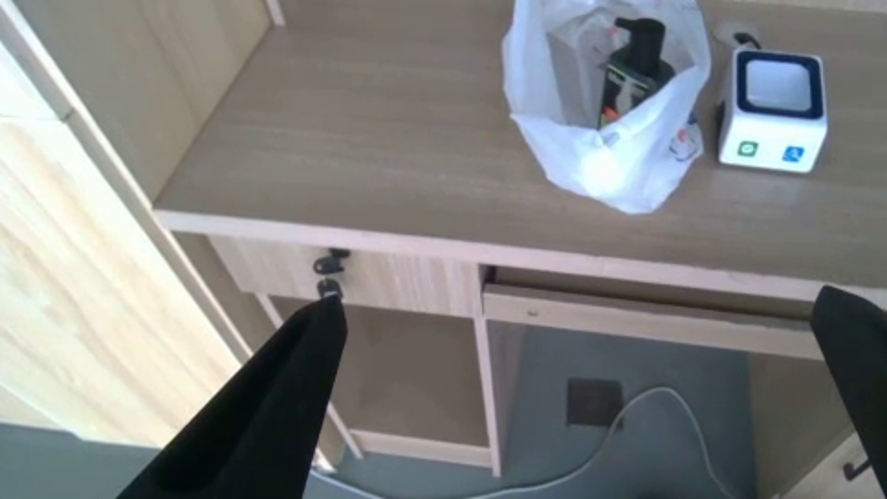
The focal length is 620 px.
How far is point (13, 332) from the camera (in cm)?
77.3
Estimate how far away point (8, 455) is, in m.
1.155
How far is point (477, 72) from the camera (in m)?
0.682
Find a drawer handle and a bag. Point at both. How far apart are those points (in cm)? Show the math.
Drawer handle: at (853, 472), depth ≈ 84.0 cm
Bag: at (620, 164), depth ≈ 46.7 cm
Difference in the image plane ≈ 49.3 cm
Depth difference = 84.0 - 46.7 = 37.3 cm
Straight-line distance = √(difference in the image plane² + depth difference²) = √(49.3² + 37.3²) = 61.8 cm
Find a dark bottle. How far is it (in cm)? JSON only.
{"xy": [640, 72], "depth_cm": 52.6}
